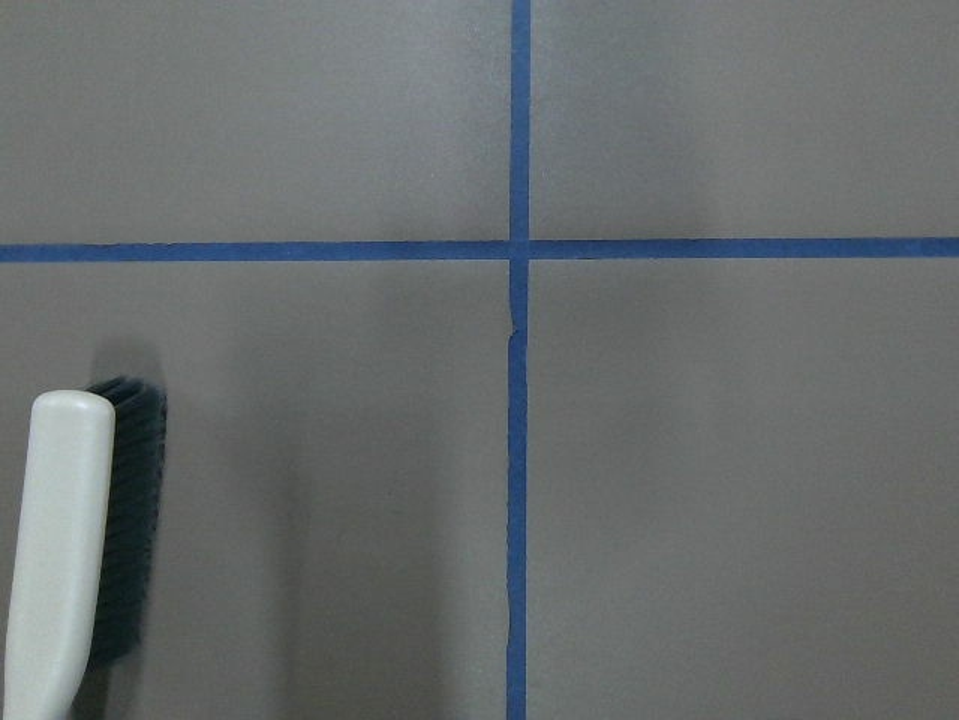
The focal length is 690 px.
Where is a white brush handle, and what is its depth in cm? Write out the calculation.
Pixel: (71, 420)
Opposite edges: (17, 552), (99, 562)
Apparent size = sqrt((99 - 17)**2 + (562 - 552)**2) = 83 px
True size ~ 3.7 cm
Depth = focal length * true size / apparent size = 690 * 3.7 / 83 = 30.8 cm
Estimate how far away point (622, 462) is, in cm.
35.7
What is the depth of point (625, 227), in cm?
36.0
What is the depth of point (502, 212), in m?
0.36
